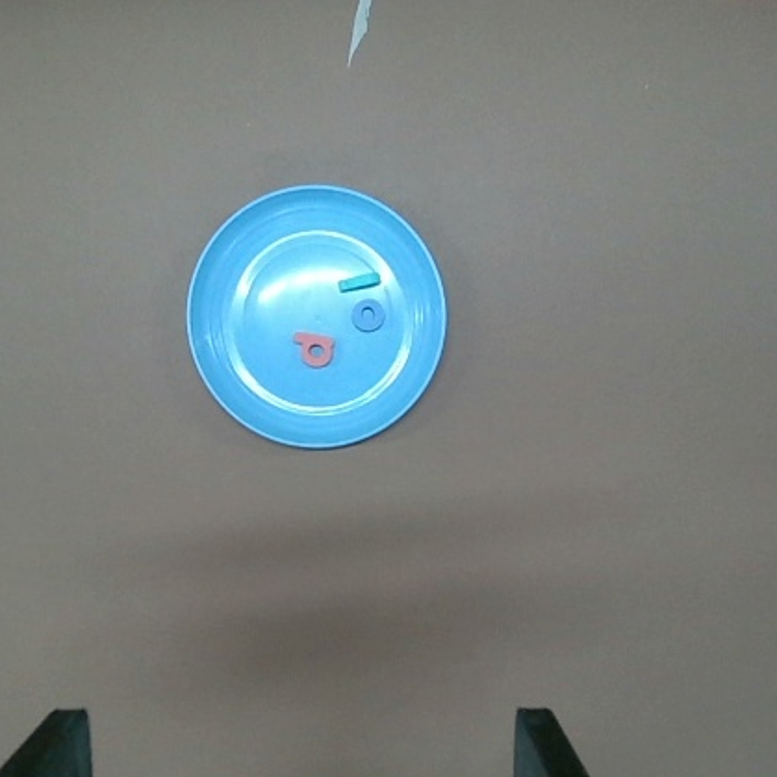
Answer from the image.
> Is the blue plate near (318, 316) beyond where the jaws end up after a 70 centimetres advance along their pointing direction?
no
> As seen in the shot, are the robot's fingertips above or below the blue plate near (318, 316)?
below
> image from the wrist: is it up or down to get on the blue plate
up
